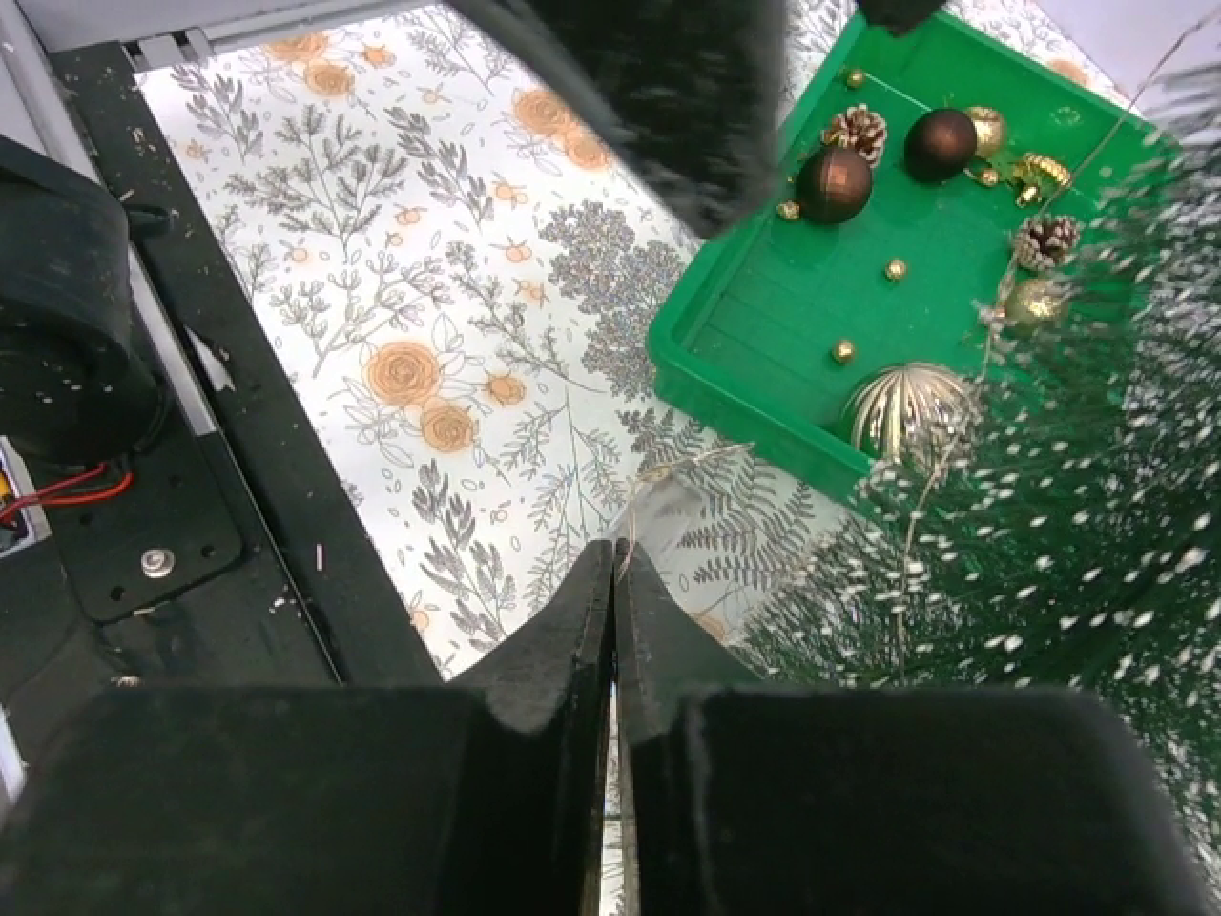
**Question:** Measured from the camera, what are the coordinates of the brown ornament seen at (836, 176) along x right, y down, z forward? Please use cm.
**Answer:** 13.8, -18.3, 46.9

**Question:** Suppose the camera sits at the origin with axes x right, y down, z forward. Where, in cm, is the pinecone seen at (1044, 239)?
**Answer:** 28.6, -15.2, 49.6

**Question:** Write the position of the gold ball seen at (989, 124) relative to the camera as x, y, z, in cm, using the axes x right, y down, z forward.
**Answer:** 26.2, -24.1, 52.3

